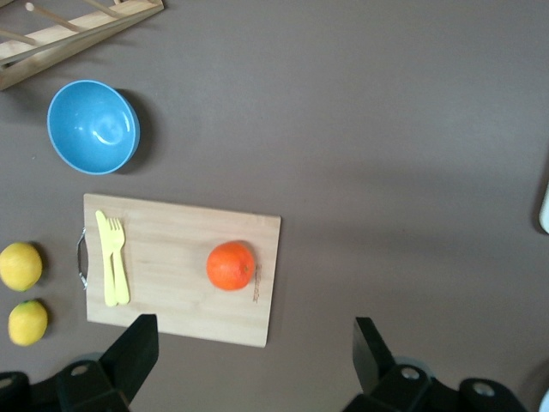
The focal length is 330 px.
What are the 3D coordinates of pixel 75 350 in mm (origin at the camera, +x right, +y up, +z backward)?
(-386, -271, -632)

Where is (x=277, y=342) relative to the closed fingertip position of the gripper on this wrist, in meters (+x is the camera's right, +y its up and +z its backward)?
(0.011, -0.179, -0.436)

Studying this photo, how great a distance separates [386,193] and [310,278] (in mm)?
189

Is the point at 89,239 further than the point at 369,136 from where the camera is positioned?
Yes

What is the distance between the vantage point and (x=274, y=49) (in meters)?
0.493

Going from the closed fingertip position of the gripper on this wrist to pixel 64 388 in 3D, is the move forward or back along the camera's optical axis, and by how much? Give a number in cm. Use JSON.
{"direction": "back", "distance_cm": 6.7}

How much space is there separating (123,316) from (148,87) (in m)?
0.399

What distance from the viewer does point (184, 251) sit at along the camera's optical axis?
0.559 metres

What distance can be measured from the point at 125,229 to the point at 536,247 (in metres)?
0.675

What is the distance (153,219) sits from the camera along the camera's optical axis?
0.549 m

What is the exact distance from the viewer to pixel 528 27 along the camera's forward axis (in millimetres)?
466

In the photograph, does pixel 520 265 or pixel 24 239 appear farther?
pixel 24 239

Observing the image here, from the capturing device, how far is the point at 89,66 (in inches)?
20.34

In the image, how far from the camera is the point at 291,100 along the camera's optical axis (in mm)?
508

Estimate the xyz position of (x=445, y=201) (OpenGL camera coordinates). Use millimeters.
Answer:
(268, 13, -526)

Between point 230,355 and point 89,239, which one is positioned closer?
point 89,239

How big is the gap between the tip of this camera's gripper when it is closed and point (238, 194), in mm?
394

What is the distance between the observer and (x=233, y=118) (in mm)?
519

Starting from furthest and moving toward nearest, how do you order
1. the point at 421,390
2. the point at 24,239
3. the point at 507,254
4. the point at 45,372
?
the point at 45,372 → the point at 24,239 → the point at 507,254 → the point at 421,390

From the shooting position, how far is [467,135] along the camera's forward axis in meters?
0.502

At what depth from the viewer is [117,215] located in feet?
1.816

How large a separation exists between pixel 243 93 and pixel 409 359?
0.537 meters

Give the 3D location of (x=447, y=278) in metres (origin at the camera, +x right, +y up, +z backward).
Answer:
(0.285, -0.115, -0.553)

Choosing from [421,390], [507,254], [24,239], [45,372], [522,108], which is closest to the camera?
[421,390]

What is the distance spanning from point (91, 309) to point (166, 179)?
28.3cm

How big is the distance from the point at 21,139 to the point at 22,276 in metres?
0.230

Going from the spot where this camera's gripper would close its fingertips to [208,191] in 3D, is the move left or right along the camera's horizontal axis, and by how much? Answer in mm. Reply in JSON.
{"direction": "left", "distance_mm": 103}
